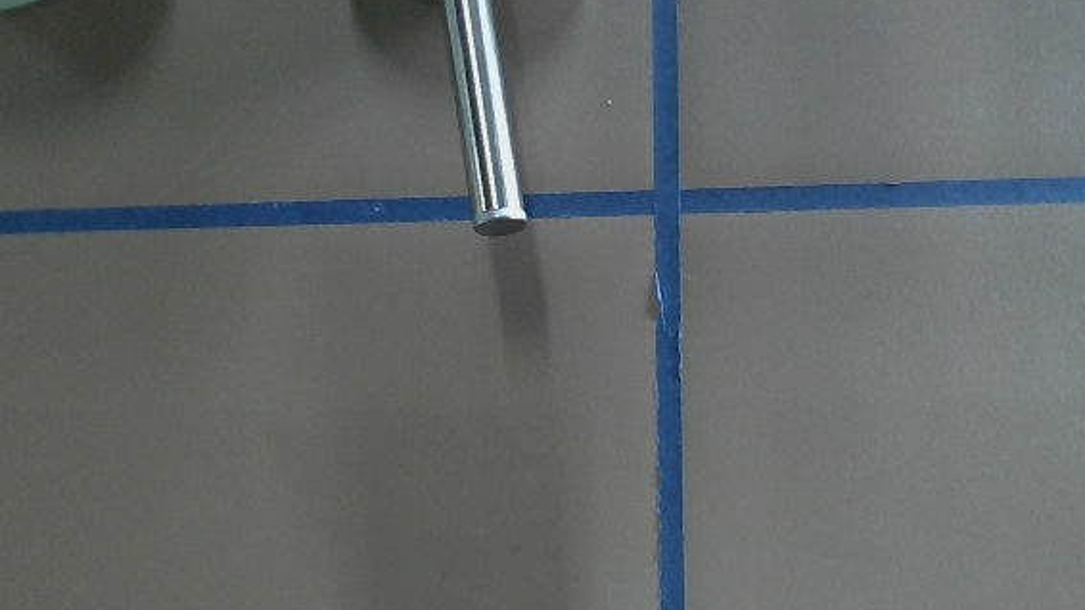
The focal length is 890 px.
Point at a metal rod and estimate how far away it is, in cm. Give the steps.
Pixel: (495, 194)
Endpoints: (456, 104), (504, 97)
Apparent size = sqrt((504 - 456)^2 + (104 - 97)^2) = 49 px
True size ≈ 1.7 cm
Distance = focal length * true size / apparent size = 890 * 1.7 / 49 = 30.9 cm
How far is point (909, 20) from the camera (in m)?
0.35
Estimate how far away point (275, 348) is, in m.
0.36
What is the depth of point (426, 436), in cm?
36.0
